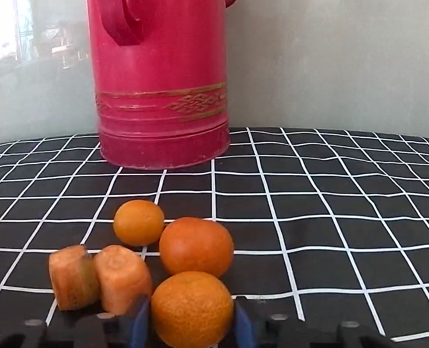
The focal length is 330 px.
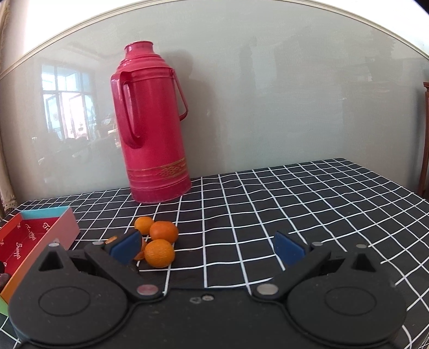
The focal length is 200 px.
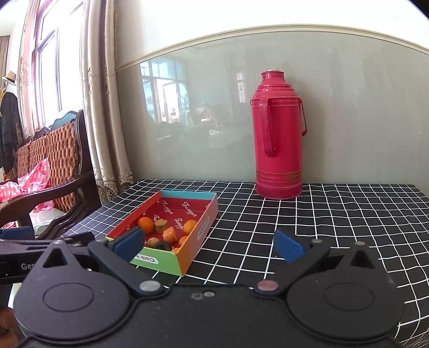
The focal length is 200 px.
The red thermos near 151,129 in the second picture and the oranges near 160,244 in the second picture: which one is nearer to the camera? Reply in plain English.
Closer: the oranges
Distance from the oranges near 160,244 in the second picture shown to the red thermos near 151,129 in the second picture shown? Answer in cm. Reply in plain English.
Around 23.2 centimeters.
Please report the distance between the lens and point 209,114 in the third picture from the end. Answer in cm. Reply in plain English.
About 32.1 centimeters.
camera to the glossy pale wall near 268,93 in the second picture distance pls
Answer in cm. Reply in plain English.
I'd say 50.8 centimeters.
